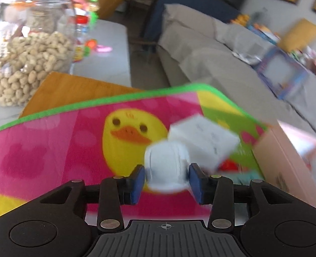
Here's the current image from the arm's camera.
### Who is nearer to the camera, the play mat at column 38, row 158 or the white box at column 205, row 139?
The play mat.

### Going by depth from the camera, is the surface at column 205, row 107 the nearer one relative to the surface at column 268, row 17?
Yes.

### Measure the straight-line distance from the white box at column 205, row 139 to the play mat at column 38, row 158. Use centimetres. A rough figure will do.
18 centimetres.

### What's farther from the viewpoint: the surface at column 199, row 122 or the surface at column 165, row 17?
The surface at column 165, row 17.

### How much distance separates the camera from the surface at column 39, row 102, in centimetres? A rough figure will do.
21 centimetres.

### Identify the one closer to the camera: the surface at column 135, row 125 or the surface at column 208, row 209.
The surface at column 208, row 209.

